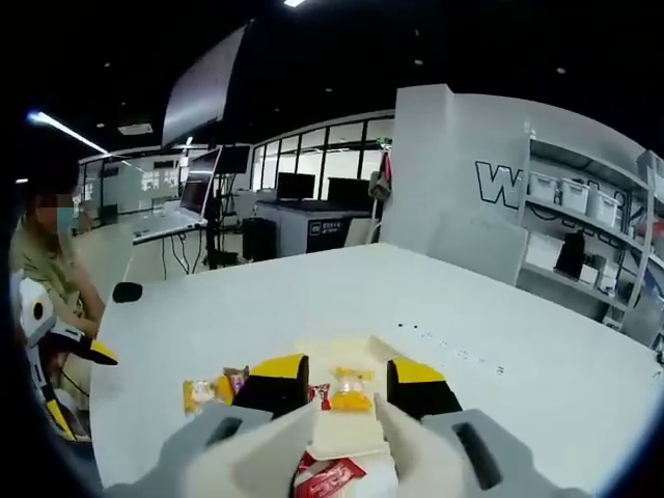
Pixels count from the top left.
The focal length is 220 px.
true distance the point at (x=471, y=229) to the point at (x=364, y=231) (centimetres) ... 175.7
depth excess of the point at (x=471, y=229) over the point at (x=187, y=288) (centimetres) ... 45.0
less depth (the point at (x=440, y=245) vs the point at (x=301, y=137)) ... point at (x=440, y=245)
point-to-point distance the point at (x=440, y=245)–the point at (x=198, y=302) (centimetres) ... 100.5
